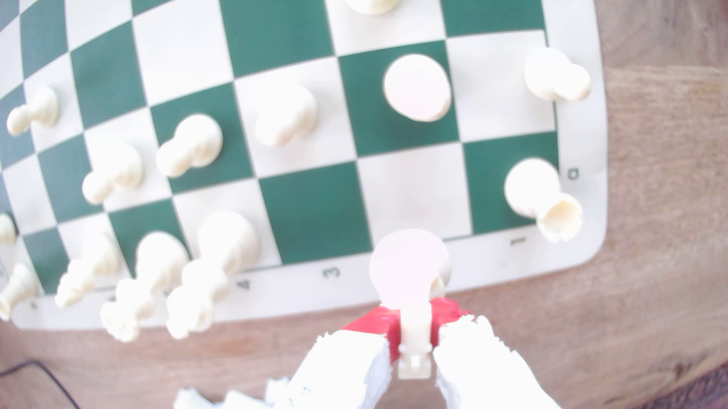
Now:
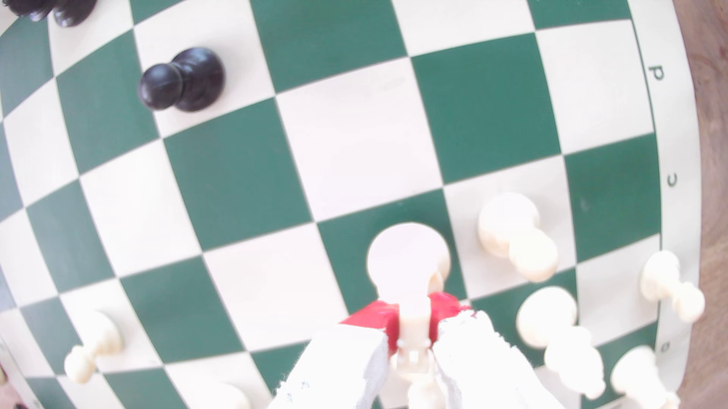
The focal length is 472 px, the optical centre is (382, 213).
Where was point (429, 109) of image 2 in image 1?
out of view
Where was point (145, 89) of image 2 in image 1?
out of view
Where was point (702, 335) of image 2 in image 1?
[626, 181]
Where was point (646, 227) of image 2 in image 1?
[524, 19]
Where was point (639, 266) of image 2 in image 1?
[521, 57]
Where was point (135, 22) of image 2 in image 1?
out of view
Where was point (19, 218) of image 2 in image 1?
[9, 28]
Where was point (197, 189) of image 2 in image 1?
out of view
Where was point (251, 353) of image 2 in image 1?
[148, 110]
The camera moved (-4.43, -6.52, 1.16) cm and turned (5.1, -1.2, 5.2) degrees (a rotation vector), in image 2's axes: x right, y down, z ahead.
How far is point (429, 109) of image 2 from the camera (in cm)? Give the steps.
Same point in image 1: out of view, so can't triangulate
Depth by eye: about 12.5 cm
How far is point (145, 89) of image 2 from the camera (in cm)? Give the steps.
Same point in image 1: out of view, so can't triangulate
Depth by eye: about 9.2 cm
